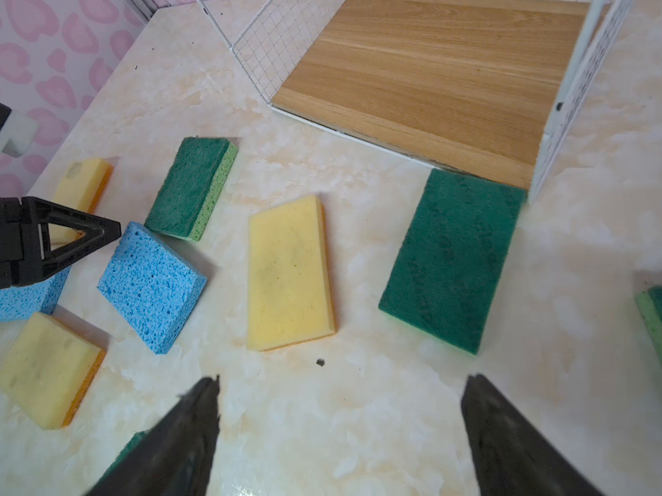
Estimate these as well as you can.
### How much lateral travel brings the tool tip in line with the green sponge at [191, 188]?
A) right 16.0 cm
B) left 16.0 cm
B

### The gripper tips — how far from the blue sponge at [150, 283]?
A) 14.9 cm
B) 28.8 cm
B

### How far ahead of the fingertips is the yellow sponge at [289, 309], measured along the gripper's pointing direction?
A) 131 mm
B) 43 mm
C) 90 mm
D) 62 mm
A

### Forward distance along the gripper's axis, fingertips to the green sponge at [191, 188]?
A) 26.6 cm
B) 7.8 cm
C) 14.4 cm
A

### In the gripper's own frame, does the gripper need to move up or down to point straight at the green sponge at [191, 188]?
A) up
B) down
B

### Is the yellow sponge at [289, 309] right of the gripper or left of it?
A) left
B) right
A

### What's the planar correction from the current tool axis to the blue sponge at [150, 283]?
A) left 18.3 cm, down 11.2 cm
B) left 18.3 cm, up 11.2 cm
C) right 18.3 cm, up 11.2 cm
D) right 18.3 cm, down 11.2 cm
A

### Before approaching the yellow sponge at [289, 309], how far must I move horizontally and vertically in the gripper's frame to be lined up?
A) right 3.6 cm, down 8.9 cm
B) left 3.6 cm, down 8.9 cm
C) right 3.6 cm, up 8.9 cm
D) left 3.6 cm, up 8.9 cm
B

